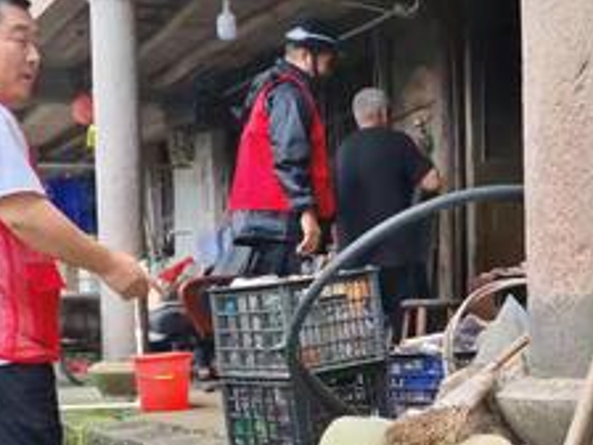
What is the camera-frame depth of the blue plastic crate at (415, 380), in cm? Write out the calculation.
Edges: (397, 352), (397, 415)
Actual size parallel to the image plane ≈ 23.7 cm
Apparent size = 415 - 352 = 63 px
Focal length ≈ 1100 px
Distance = focal length × actual size / apparent size = 1100 × 23.7 / 63 = 413.8 cm
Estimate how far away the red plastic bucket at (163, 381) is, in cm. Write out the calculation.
Edges: (163, 352), (163, 412)
Actual size parallel to the image plane ≈ 32.4 cm
Apparent size = 412 - 352 = 60 px
Distance = focal length × actual size / apparent size = 1100 × 32.4 / 60 = 594.0 cm
